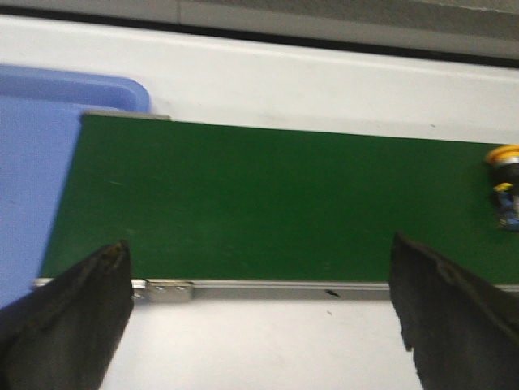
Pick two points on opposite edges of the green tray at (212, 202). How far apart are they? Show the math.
Actual span ≈ 36.8 cm
Opposite edges: (62, 195), (493, 210)
Apparent span = √((493 − 62)² + (210 − 195)²) = 431 px
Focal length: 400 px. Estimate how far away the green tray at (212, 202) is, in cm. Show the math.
Distance from the camera = focal length × actual span / apparent span = 400 × 36.8 / 431 = 34.2 cm
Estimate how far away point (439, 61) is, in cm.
56.4
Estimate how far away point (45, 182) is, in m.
0.37
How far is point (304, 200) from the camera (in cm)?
34.7
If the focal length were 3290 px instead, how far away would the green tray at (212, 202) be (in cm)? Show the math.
Distance from the camera = focal length × actual span / apparent span = 3290 × 36.8 / 431 = 280.9 cm
